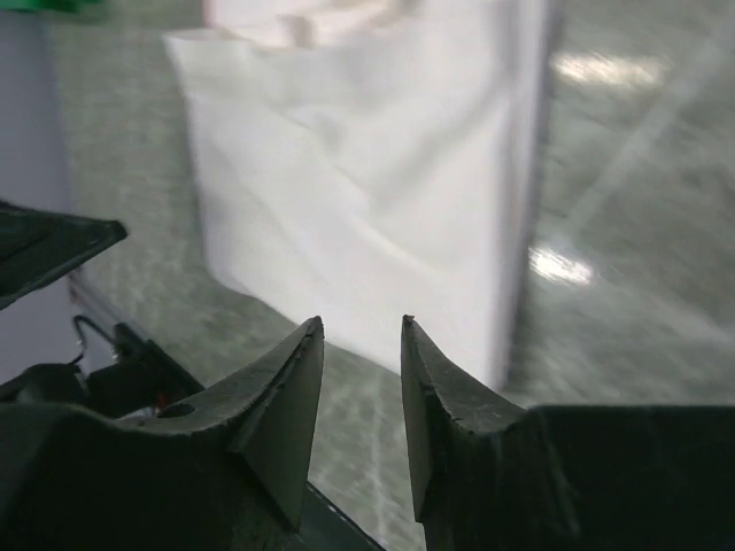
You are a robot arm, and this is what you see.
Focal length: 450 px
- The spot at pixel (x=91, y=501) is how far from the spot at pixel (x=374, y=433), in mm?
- 292 millimetres
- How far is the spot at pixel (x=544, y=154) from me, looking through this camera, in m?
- 0.196 metres
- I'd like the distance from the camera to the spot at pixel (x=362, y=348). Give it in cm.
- 30.1 centimetres
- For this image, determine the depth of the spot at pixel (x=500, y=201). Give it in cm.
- 21.4 centimetres
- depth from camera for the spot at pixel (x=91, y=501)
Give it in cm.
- 3.9 centimetres
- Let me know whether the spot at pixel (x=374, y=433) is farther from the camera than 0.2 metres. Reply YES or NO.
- YES
